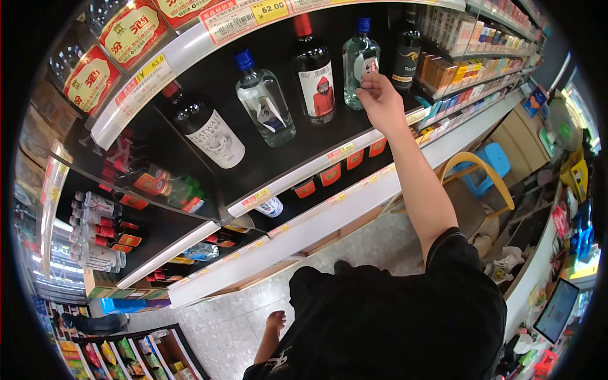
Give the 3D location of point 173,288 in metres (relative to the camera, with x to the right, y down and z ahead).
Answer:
(-0.616, 0.402, 0.635)

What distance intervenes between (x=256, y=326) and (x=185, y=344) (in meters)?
0.936

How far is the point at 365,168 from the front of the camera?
0.760 metres

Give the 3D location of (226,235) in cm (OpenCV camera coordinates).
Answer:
(-29.5, 13.0, 62.4)

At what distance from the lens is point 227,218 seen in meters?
0.512

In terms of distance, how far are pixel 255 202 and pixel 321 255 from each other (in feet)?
3.711

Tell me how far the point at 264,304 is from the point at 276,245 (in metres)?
0.962

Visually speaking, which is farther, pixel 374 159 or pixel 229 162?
pixel 374 159

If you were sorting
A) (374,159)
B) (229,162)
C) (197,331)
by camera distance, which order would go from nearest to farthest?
1. (229,162)
2. (374,159)
3. (197,331)

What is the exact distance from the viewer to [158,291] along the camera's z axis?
611 millimetres

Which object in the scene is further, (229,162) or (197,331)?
(197,331)

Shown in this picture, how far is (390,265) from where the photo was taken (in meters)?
1.301

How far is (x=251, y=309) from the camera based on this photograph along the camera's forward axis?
1.343 meters

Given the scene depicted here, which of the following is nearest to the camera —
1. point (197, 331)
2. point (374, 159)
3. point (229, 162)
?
point (229, 162)

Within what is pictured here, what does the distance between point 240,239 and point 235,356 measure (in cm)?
137.4

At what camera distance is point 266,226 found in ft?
2.201

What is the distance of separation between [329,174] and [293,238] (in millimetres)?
265

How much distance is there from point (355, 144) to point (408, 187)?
144 millimetres

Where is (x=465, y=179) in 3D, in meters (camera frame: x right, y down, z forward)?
(1.243, -0.153, 1.195)

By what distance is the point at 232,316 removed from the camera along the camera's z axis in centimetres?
133.7

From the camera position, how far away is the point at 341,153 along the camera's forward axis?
40.3cm

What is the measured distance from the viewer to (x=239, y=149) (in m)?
0.380
